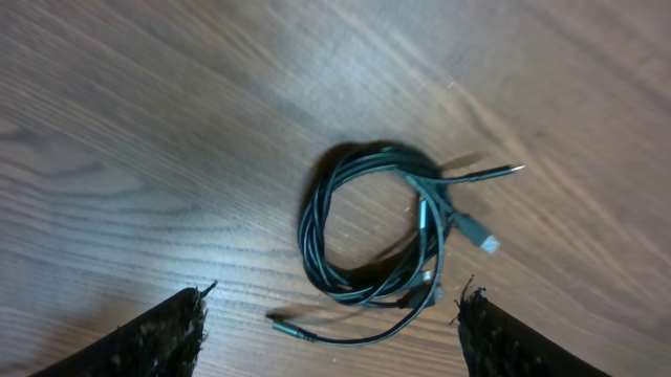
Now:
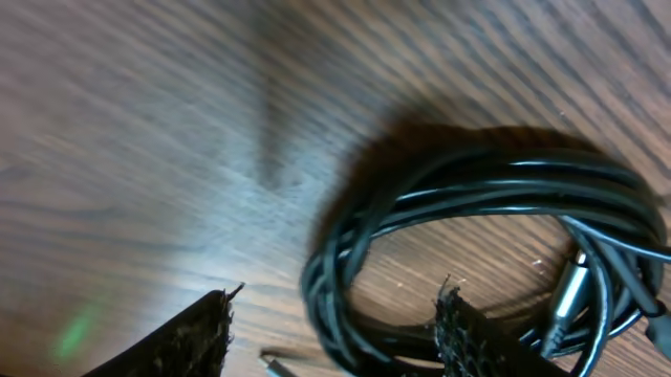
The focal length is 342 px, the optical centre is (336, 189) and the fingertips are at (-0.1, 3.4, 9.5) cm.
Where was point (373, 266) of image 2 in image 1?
[331, 223]
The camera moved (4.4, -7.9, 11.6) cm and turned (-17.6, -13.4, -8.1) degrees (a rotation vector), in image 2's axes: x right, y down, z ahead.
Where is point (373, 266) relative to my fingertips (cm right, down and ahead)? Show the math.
Match in image 1: (331, 223)
Lens distortion: small
With the camera's turn undone = (331, 223) rotated by (17.6, 13.4, 8.1) degrees = (416, 121)
Disparity in y = 121 − 266 = -145 px
Pixels from centre = 121 − 189 = -68 px
Depth = (focal length × move down − pixels from centre × move ahead) ÷ disparity = (342 × (-7.9) − (-68) × 11.6) ÷ (-145) = (-2701.8 − (-788.8)) ÷ (-145) = -1913 ÷ (-145) = 13.2 cm
Right of the camera = (x − centre x) × depth ÷ focal length = (373 − 336) × 13.2 ÷ 342 = 1.4 cm
Down from the camera = (y − centre y) × depth ÷ focal length = (266 − 189) × 13.2 ÷ 342 = 3.0 cm
From the fingertips = (right, down, depth) − fingertips = (1.4, 3.0, 13.2) − (-0.1, 3.4, 9.5) = (1.5, -0.4, 3.7) cm
Would the fingertips close on that exact spot? no
